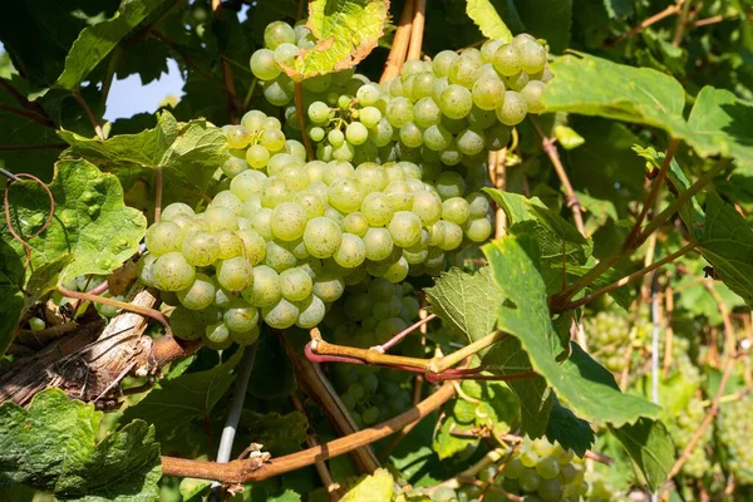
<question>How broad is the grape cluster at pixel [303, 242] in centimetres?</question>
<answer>9.2</answer>
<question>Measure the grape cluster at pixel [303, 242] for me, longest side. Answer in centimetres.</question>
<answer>15.0</answer>
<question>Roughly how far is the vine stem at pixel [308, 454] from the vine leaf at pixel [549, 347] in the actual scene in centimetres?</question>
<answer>15.0</answer>
